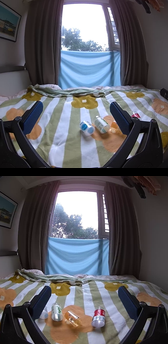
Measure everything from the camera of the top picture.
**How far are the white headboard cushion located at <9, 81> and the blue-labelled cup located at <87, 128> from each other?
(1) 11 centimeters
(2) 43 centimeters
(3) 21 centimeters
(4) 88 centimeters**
(4) 88 centimeters

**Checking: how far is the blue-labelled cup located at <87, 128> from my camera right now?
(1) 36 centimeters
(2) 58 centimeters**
(1) 36 centimeters

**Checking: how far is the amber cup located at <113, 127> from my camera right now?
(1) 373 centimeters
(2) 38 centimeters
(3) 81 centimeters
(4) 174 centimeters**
(2) 38 centimeters

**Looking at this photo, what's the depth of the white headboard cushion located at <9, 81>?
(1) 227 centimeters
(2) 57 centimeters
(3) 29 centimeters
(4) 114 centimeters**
(2) 57 centimeters

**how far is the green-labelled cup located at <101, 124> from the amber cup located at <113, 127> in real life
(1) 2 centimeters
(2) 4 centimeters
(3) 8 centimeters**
(3) 8 centimeters

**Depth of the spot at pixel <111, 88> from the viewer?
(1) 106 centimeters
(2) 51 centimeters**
(1) 106 centimeters

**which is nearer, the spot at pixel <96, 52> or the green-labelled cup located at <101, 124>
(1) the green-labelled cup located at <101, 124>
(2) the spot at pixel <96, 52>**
(1) the green-labelled cup located at <101, 124>

